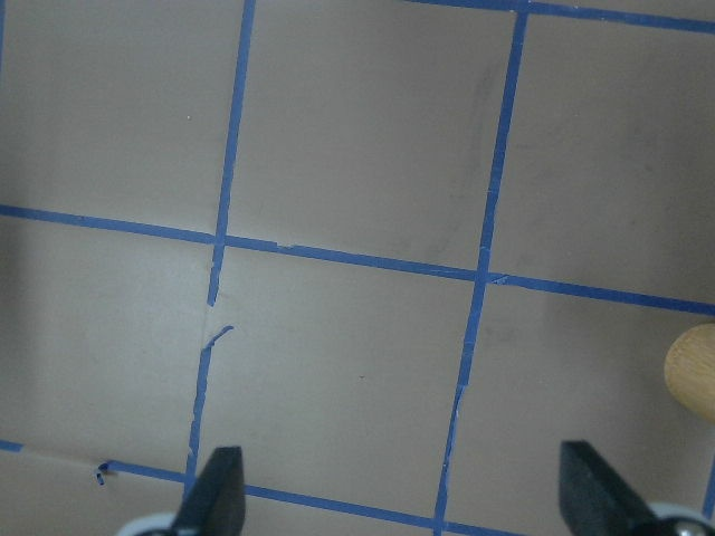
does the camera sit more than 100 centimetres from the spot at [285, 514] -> no
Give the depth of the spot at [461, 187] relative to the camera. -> 46.4 centimetres, roughly.
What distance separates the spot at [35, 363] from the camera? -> Maybe 51.1 centimetres.
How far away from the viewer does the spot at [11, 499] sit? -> 52.4 centimetres.
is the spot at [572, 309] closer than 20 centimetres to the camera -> no
